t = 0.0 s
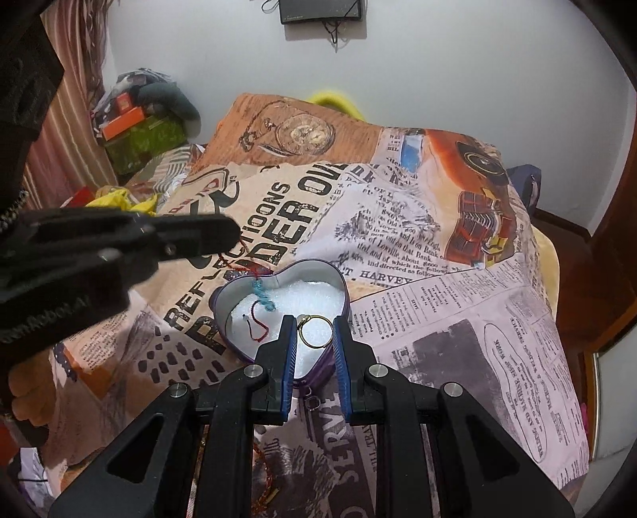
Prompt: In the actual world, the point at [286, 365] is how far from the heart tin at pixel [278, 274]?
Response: 11.5 cm

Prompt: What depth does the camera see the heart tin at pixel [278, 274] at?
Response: 19.5 cm

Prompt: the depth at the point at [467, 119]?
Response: 92.4 cm

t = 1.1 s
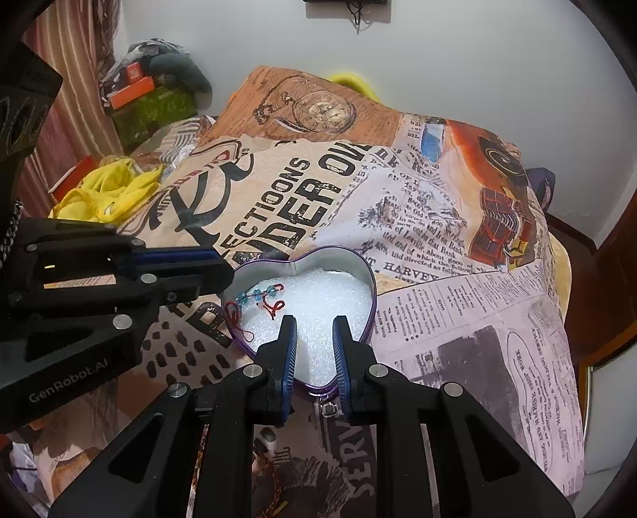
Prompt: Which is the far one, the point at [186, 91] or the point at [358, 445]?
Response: The point at [186, 91]

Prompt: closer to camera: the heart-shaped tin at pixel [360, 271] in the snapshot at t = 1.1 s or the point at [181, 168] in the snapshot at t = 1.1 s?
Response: The heart-shaped tin at pixel [360, 271] in the snapshot at t = 1.1 s

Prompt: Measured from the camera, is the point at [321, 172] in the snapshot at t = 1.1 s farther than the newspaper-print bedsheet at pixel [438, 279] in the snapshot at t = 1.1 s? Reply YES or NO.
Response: YES

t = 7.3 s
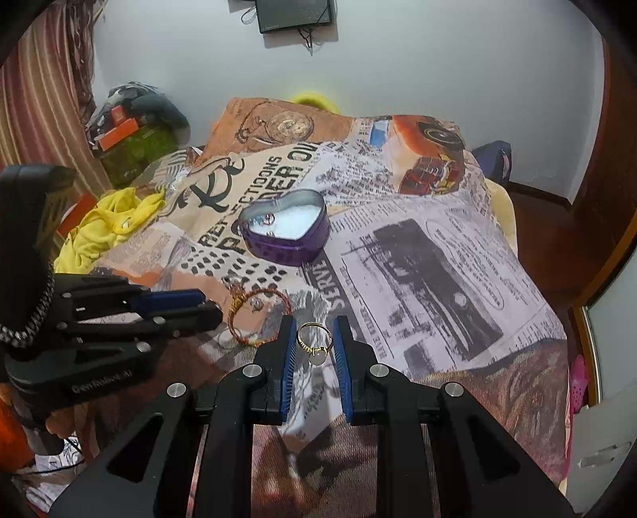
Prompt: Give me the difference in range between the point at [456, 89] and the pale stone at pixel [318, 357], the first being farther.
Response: 76.4 cm

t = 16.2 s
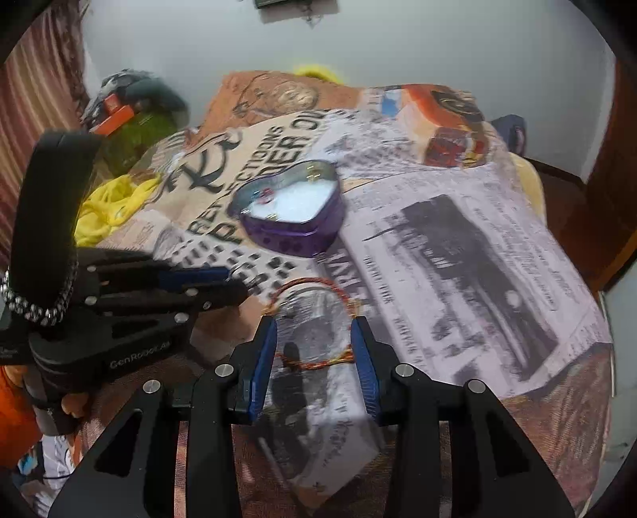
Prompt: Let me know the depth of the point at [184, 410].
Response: 6.2 cm

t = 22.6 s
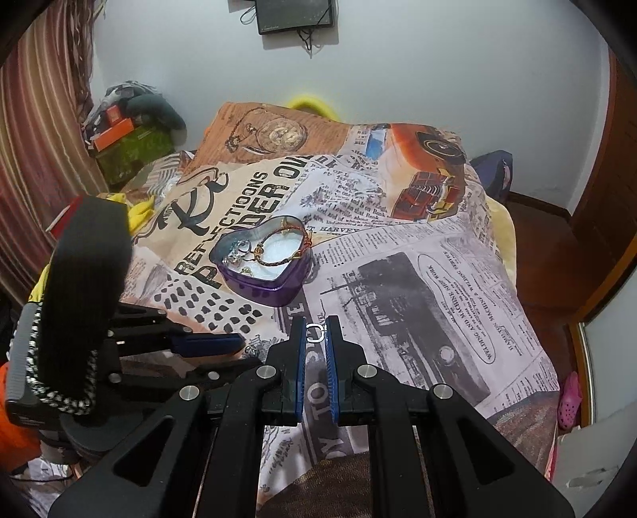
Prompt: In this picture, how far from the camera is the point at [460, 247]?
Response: 26.0 cm

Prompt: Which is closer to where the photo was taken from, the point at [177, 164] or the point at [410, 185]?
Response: The point at [410, 185]

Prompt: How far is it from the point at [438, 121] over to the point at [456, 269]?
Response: 130.9 cm

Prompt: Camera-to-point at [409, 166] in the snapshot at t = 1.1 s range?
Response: 33.2 cm

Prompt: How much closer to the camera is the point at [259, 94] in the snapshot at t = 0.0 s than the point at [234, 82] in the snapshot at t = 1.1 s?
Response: 62.4 cm

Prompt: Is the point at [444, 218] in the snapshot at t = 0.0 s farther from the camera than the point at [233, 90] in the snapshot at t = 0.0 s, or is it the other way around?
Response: The point at [233, 90] in the snapshot at t = 0.0 s

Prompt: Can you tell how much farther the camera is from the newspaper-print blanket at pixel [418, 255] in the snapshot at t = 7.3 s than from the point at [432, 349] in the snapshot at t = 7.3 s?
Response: 7.4 cm

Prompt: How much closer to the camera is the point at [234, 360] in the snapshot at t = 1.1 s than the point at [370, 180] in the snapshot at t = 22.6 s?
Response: 21.6 cm

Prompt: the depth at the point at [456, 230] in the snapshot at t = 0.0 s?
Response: 25.4 cm

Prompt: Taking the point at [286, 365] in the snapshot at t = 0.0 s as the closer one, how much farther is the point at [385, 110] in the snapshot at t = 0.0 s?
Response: 98.1 cm

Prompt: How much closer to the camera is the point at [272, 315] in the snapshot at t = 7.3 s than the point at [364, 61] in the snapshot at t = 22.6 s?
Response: 73.7 cm

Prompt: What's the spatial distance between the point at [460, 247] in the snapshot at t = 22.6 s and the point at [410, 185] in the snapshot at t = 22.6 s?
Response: 17.5 cm

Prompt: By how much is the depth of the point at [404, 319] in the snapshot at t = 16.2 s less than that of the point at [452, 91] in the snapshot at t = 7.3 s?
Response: 81.5 cm

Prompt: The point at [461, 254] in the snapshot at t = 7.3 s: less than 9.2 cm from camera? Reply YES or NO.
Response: NO

